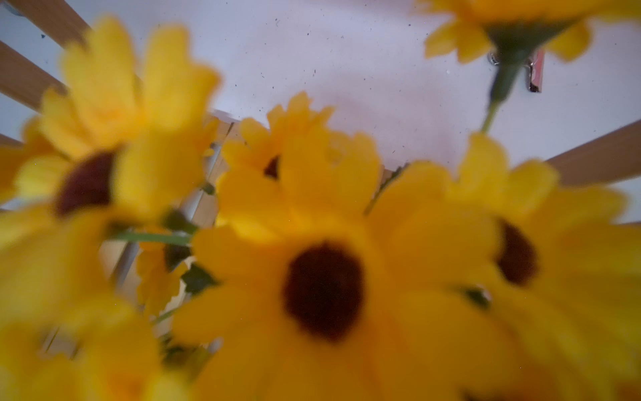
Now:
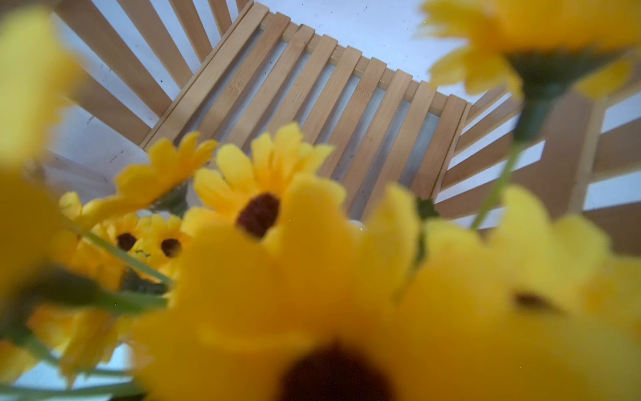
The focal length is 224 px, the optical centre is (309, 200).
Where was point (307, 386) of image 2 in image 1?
on the gripper
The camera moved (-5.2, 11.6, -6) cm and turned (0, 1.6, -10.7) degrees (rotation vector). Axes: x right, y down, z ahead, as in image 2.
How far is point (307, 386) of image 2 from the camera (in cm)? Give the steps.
Match in image 1: it moves with the camera, so can't triangulate
Estimated depth ≈ 5.0 cm
